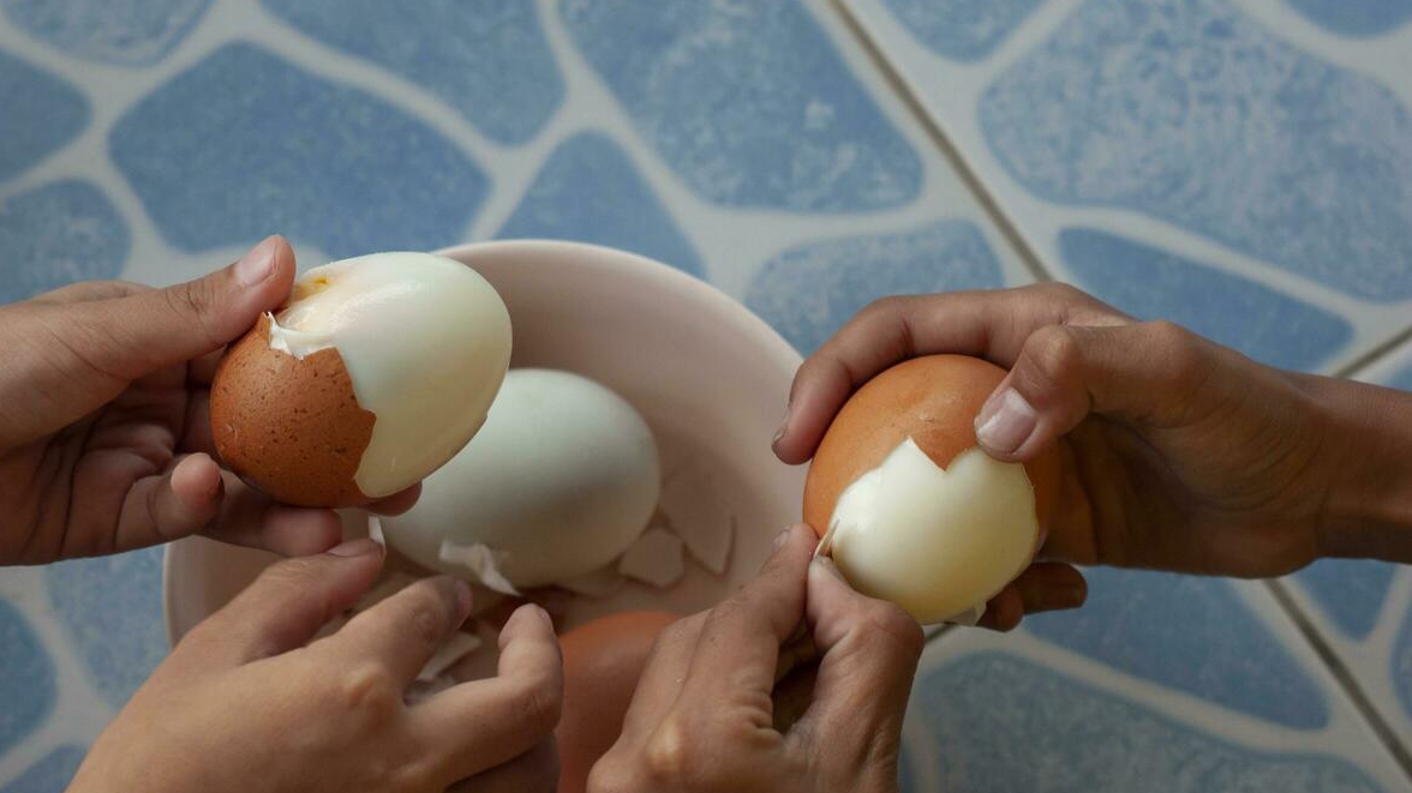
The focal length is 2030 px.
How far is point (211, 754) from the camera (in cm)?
32.6
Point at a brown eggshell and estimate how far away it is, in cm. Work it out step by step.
Position in the image: (920, 420)
Opposite edges: (819, 443), (1054, 440)
Size in the image = sqrt((1054 - 819)**2 + (443 - 440)**2) = 235 px
Physical size ~ 4.2 cm
Distance = focal length * physical size / size in the image = 2030 * 4.2 / 235 = 36.3 cm
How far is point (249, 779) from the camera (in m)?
0.33
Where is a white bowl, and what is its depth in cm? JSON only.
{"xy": [687, 416], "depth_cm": 44.0}
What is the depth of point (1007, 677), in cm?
45.1
